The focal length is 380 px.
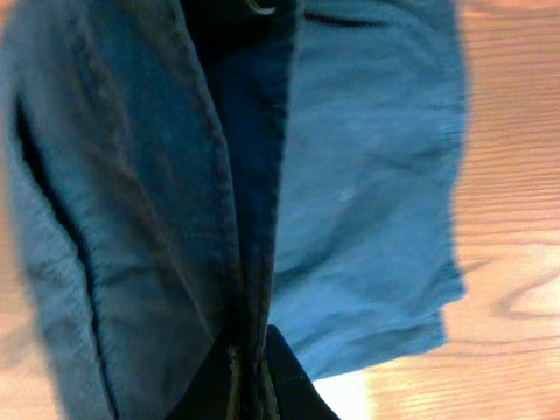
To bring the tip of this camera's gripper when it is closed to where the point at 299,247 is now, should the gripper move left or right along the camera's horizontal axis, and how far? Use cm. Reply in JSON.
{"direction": "right", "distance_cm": 2.2}

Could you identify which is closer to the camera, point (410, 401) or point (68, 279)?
point (68, 279)

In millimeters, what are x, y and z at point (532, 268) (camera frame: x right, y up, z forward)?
(207, -49, 326)

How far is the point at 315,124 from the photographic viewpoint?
261mm

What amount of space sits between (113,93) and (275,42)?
10.8 cm

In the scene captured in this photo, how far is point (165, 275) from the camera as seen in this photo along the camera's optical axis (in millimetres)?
256

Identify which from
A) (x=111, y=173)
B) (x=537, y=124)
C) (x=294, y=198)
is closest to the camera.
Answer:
(x=111, y=173)

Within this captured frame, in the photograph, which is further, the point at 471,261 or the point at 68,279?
the point at 471,261

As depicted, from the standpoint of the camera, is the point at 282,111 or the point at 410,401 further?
the point at 410,401

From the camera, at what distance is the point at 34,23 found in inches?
8.48

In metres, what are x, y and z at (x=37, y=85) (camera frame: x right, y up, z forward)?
(-0.151, 0.078, 0.224)

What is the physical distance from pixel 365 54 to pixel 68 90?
19.4cm

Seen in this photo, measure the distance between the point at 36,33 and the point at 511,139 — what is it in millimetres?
332

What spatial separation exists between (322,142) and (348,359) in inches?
7.05

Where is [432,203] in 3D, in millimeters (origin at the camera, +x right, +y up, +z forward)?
(114, 5, 295)

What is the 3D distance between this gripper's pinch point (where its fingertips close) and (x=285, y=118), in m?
0.188

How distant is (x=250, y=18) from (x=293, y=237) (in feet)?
0.487

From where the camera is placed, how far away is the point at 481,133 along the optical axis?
0.288 meters

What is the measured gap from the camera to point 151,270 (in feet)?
0.839

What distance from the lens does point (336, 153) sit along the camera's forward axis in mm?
269

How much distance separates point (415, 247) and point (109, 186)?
0.753 feet

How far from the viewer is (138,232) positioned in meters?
0.249

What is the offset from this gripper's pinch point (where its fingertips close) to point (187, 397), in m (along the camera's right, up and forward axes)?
(-0.007, 0.003, -0.034)

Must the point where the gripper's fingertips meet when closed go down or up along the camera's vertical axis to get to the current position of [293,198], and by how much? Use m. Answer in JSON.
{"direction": "up", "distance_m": 0.042}

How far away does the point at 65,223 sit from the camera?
24.7 centimetres

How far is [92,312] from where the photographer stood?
0.864 ft

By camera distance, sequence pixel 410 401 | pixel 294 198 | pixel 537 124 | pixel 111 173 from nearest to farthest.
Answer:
pixel 111 173 → pixel 294 198 → pixel 537 124 → pixel 410 401
